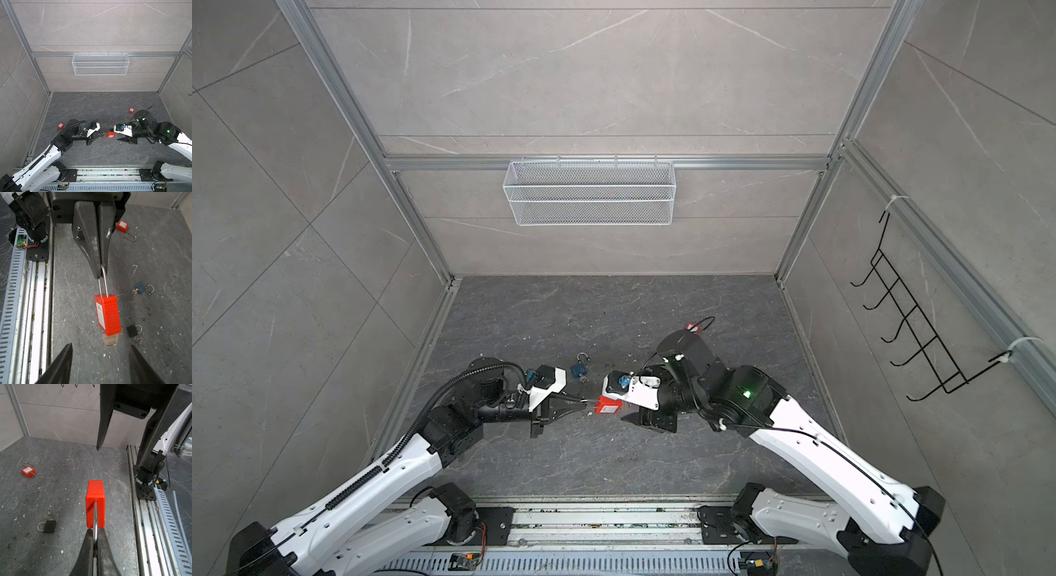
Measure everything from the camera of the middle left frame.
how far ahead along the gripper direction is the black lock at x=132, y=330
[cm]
Approximately 19.8 cm

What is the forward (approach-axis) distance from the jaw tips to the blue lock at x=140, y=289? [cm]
Approximately 29.9 cm

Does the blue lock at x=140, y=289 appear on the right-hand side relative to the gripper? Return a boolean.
True

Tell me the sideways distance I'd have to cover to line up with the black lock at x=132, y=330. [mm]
Right: 111 mm

